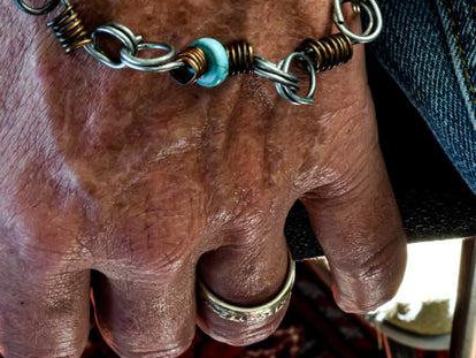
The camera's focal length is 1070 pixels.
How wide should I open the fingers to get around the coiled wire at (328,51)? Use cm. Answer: 0.7 centimetres.
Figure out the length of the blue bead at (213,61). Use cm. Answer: 1.0 centimetres.
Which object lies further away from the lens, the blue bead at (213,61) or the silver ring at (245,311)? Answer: The silver ring.
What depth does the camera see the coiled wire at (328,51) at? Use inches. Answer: 9.4 inches.
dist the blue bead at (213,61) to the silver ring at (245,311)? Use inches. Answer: 2.7 inches.
